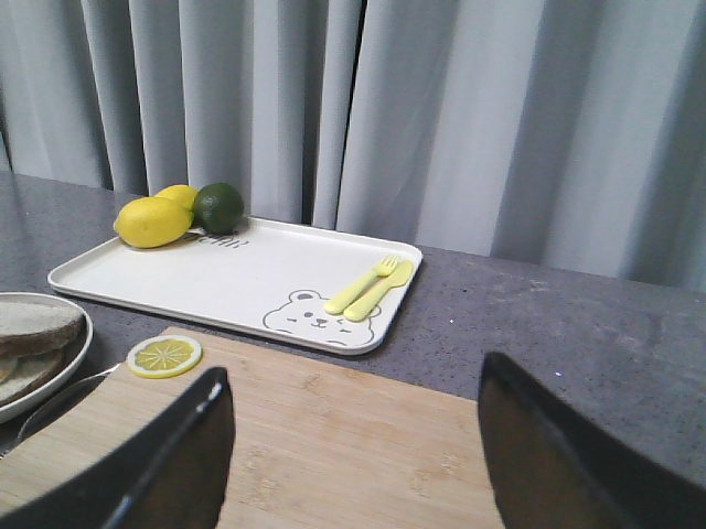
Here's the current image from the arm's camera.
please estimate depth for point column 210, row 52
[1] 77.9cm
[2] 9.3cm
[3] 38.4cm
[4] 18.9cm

[1] 77.9cm

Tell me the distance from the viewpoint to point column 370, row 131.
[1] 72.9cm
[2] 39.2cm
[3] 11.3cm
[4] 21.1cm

[1] 72.9cm

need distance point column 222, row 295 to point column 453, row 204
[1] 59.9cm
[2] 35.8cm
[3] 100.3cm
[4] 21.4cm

[2] 35.8cm

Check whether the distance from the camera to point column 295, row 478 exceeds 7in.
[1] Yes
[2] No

[1] Yes

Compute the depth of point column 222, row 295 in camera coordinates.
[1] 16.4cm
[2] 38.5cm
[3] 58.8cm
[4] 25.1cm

[3] 58.8cm

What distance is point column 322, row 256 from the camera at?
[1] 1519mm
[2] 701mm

[2] 701mm

